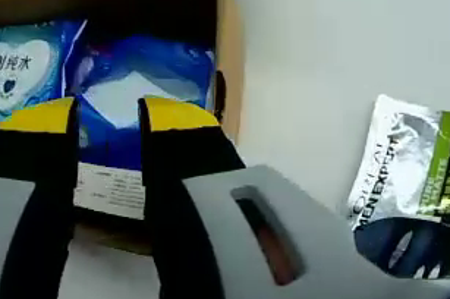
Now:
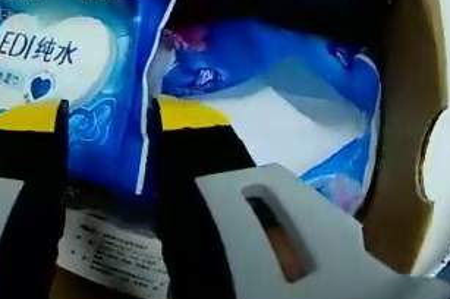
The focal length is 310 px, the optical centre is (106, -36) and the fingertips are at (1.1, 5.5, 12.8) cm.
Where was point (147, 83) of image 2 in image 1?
[70, 76]
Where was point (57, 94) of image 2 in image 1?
[19, 89]
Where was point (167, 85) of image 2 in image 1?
[86, 79]
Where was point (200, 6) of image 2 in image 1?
[109, 27]
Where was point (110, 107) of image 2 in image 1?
[50, 92]
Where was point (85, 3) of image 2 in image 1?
[37, 31]
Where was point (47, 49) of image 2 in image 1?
[14, 61]
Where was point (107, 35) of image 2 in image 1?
[49, 50]
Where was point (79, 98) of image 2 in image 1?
[31, 89]
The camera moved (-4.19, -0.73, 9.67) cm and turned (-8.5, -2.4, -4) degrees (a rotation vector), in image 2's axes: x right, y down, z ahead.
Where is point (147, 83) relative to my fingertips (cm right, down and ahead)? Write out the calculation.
In image 1: (70, 76)
Lens distortion: too large to triangulate
Estimated depth ≈ 13.6 cm
Right of the camera ≈ 1.9 cm
Down from the camera ≈ 5.6 cm
From the fingertips = (right, down, depth) - fingertips = (1.9, 5.6, 13.6) - (1.1, 5.5, 12.8) = (0.8, 0.1, 0.8) cm
Between the fingers? maybe
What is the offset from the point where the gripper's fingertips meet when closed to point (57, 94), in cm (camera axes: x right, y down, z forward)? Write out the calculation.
In image 1: (19, 89)
Lens distortion: too large to triangulate
Estimated depth ≈ 15.3 cm
Right of the camera ≈ -2.6 cm
Down from the camera ≈ 6.9 cm
From the fingertips = (right, down, depth) - fingertips = (-2.6, 6.9, 15.3) - (1.1, 5.5, 12.8) = (-3.7, 1.4, 2.5) cm
Between the fingers? no
